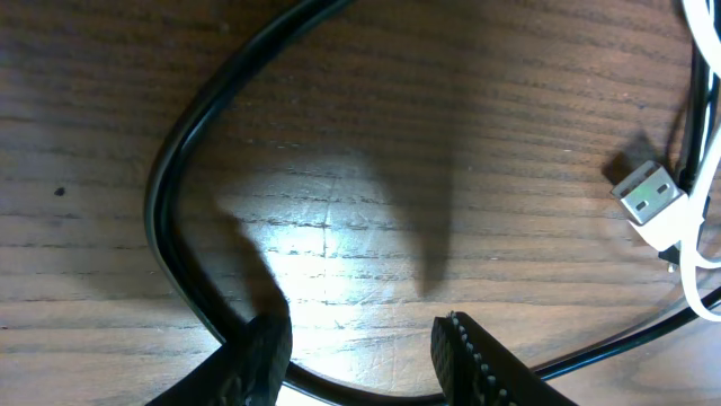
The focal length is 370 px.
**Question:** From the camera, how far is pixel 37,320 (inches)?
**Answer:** The depth is 3.1 in.

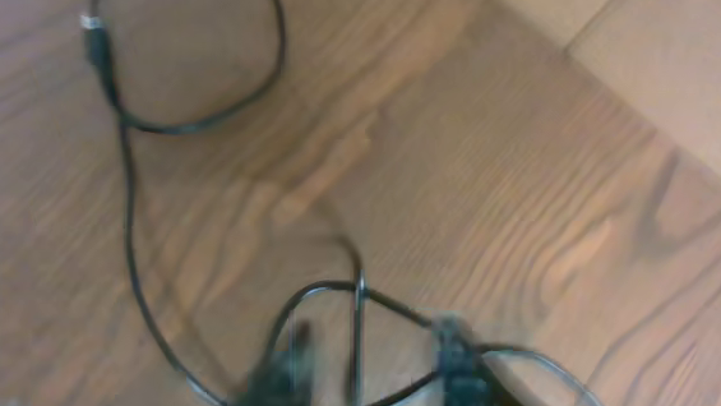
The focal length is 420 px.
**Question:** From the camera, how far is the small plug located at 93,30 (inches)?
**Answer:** The depth is 12.9 in.

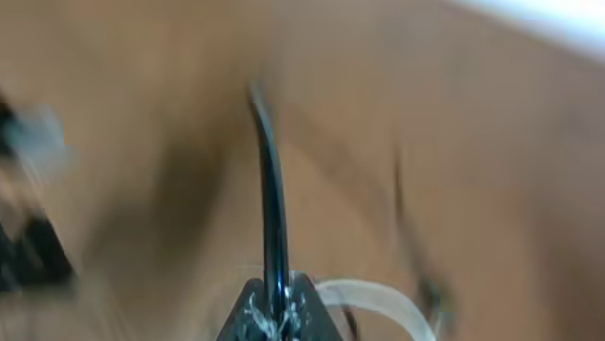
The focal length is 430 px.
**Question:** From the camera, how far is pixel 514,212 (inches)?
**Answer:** The depth is 13.9 in.

